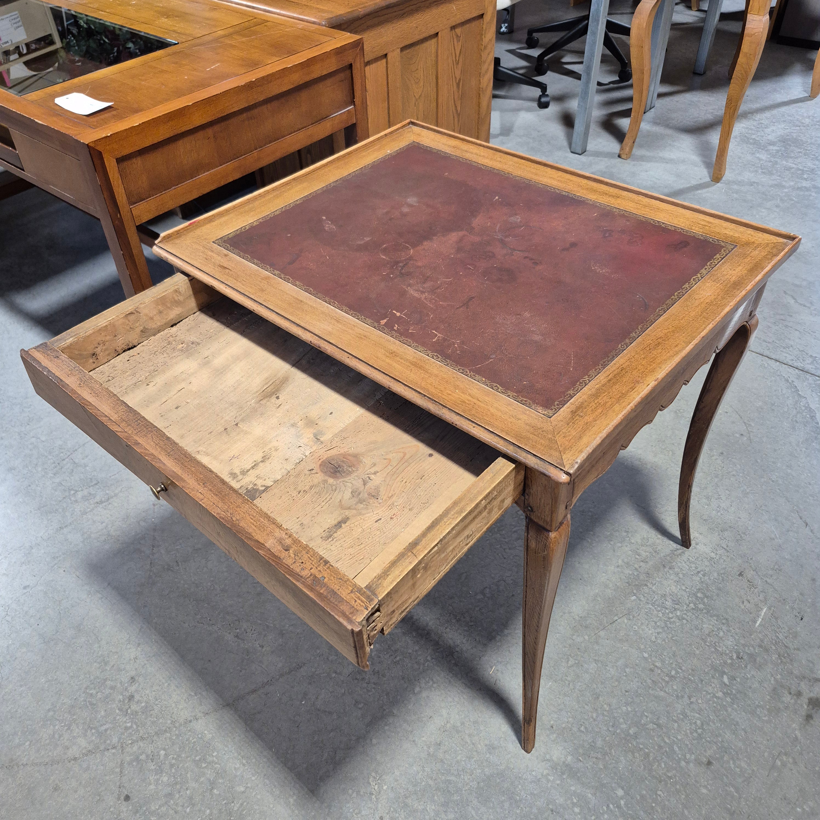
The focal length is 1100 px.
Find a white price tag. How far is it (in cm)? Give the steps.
Location: (80, 103)
Edge pixels: (54, 101), (112, 104)
Size in the image = sqrt((112 - 54)**2 + (104 - 101)**2) = 58 px
Actual size ~ 10.0 cm
Depth = focal length * actual size / size in the image = 1100 * 10.0 / 58 = 189.7 cm
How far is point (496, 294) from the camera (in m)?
1.56
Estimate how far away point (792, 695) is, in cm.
179.4
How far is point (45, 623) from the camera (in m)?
1.95
